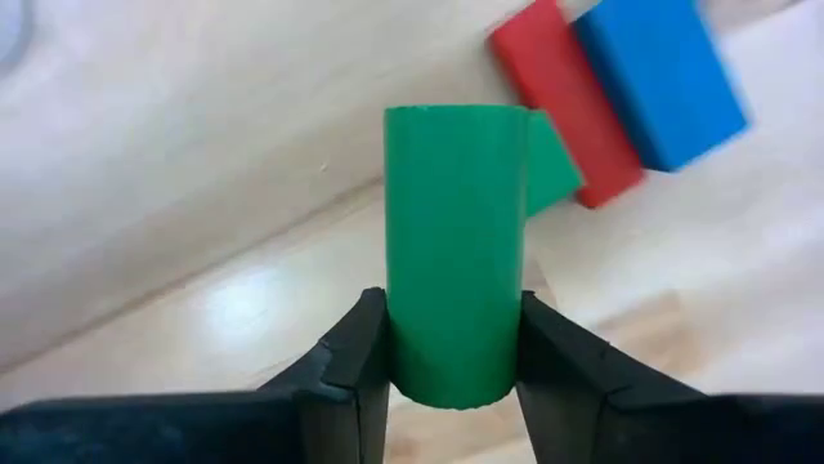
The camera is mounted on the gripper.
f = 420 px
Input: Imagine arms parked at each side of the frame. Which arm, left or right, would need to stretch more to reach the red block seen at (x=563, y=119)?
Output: left
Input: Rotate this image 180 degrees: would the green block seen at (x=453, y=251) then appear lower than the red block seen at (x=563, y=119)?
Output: no
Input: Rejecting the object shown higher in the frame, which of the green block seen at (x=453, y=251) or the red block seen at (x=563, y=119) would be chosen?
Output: the green block
